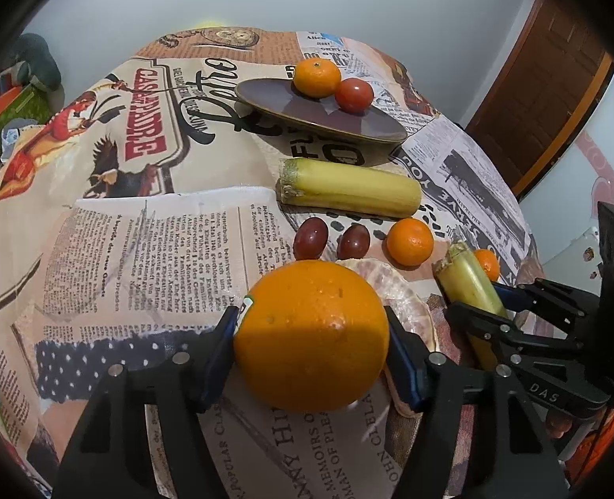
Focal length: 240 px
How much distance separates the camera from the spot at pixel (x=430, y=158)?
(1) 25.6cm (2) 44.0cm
(1)
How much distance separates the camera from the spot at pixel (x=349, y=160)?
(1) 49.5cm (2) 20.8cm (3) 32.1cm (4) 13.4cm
(2)
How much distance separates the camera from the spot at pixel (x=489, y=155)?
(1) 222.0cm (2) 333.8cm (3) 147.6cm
(3)
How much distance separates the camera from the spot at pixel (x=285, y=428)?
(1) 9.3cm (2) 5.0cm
(1)
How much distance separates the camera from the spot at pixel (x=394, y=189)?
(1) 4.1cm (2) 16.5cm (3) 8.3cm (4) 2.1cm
(2)
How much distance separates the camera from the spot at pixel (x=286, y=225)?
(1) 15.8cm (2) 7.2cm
(1)
